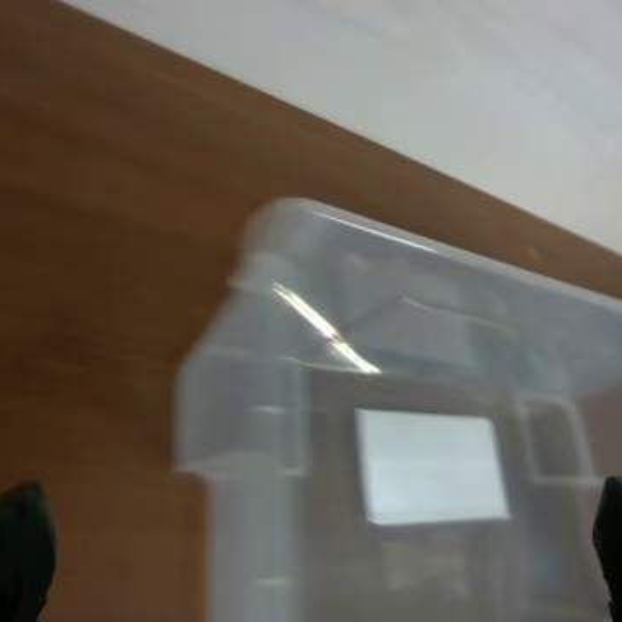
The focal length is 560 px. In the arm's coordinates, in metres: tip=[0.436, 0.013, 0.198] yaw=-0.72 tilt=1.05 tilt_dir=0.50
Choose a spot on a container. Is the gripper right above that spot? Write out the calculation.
Container: at (275, 398)
Where the gripper would land: (87, 572)
Error right in the picture ≈ 0.024 m
Error up in the picture ≈ 0.047 m
Picture right, in the arm's axes = (cos(yaw), sin(yaw)) = (cos(-0.72), sin(-0.72)) = (0.752, -0.659)
Picture up, in the arm's axes = (-sin(yaw), cos(yaw)) = (0.659, 0.752)
Move = error right × picture right + error up × picture up = 0.024 × (0.752, -0.659) + 0.047 × (0.659, 0.752) = (0.049, 0.020) m
Goal = tip + move = (0.436, 0.013) + (0.049, 0.020) = (0.485, 0.033) m
Length of the move = √(0.049² + 0.020²) = 0.053 m
Lined up (within 0.02 m)? 0.053 ≥ 0.02, so no
